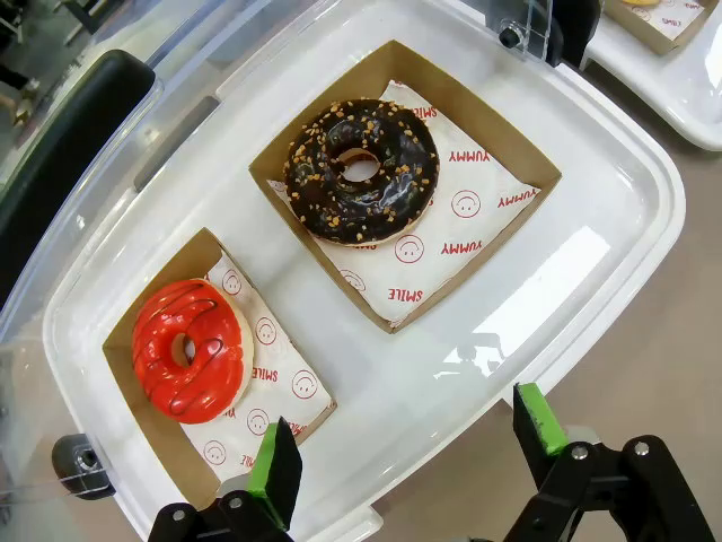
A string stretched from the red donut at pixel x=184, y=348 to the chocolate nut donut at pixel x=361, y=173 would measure 16.1 centimetres.
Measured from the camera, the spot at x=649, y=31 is 20.8 centimetres away.
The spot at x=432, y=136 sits 24.5 centimetres from the camera.
